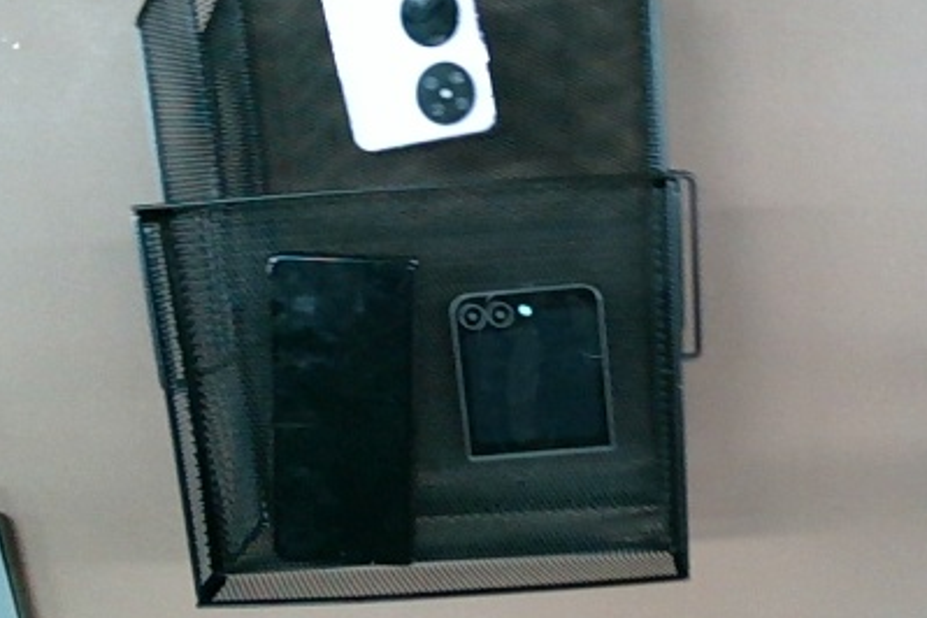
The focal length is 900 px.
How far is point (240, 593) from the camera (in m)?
0.453
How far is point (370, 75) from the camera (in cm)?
46.3
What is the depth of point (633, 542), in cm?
47.5
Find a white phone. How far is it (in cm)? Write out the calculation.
Location: (410, 59)
Opposite edges: (339, 74), (484, 41)
Size in pixels = √((484 − 339)² + (74 − 41)²) = 149 px
Real size ≈ 7.7 cm
Distance = focal length × real size ÷ size in pixels = 900 × 7.7 ÷ 149 = 46.5 cm
